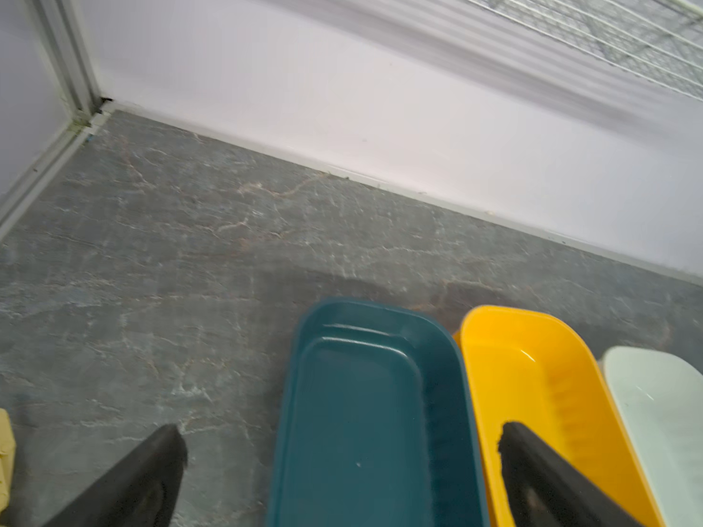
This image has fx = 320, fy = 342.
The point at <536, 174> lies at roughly 516 mm from the camera.
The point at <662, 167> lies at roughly 499 mm from the camera.
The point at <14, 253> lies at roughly 295 mm from the camera.
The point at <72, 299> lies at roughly 292 mm from the camera.
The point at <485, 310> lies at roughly 352 mm from the camera.
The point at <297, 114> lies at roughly 456 mm from the camera.
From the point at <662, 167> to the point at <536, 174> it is 172 mm.
